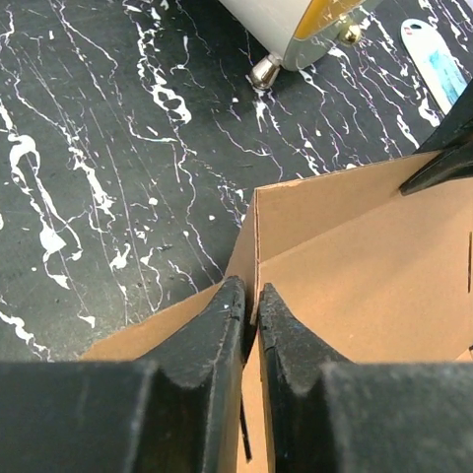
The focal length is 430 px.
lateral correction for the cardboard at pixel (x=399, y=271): right
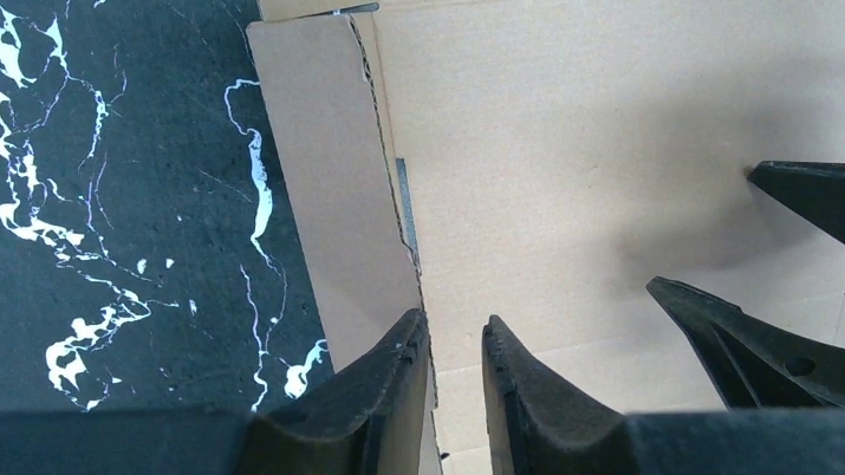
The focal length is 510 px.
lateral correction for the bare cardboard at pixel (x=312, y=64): left
